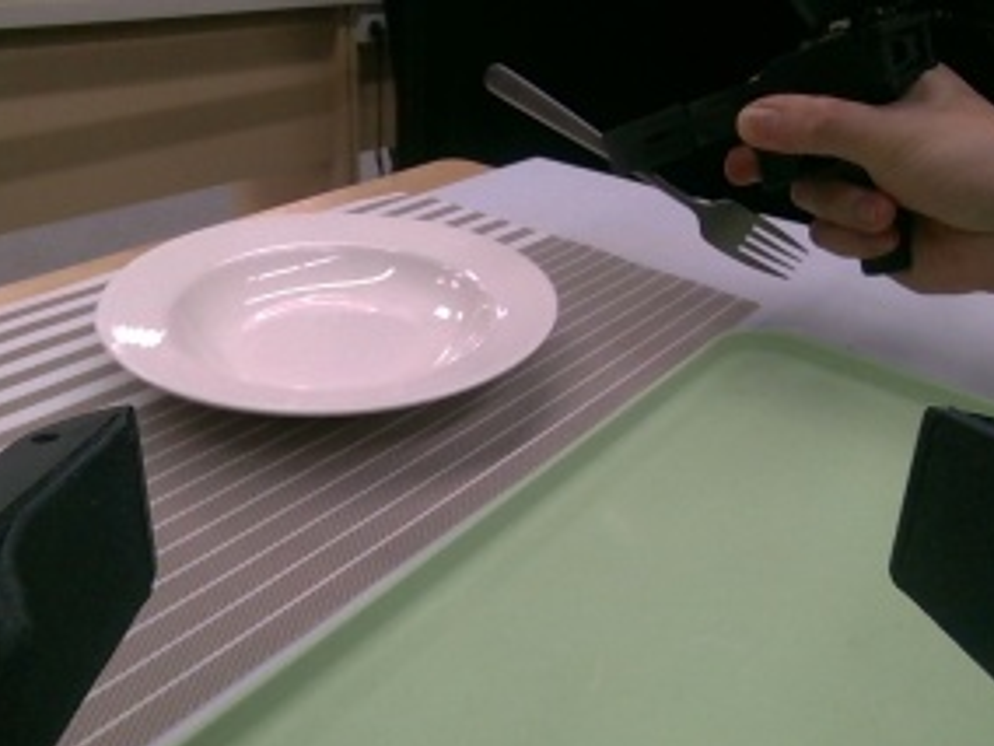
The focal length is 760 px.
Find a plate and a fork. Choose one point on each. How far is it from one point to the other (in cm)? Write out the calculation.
Plate: pixel (313, 313), depth ≈ 40.6 cm
Fork: pixel (747, 236), depth ≈ 38.2 cm
Gap across the image ≈ 22.6 cm
Depth gap = 40.6 − 38.2 = 2.4 cm
Distance = √(gap across the image² + depth gap²) = √(22.6² + 2.4²) = 22.7 cm
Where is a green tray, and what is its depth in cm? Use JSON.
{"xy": [649, 667], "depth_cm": 22.8}
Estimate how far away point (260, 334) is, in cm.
38.4
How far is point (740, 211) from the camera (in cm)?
37.5
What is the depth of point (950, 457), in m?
0.088
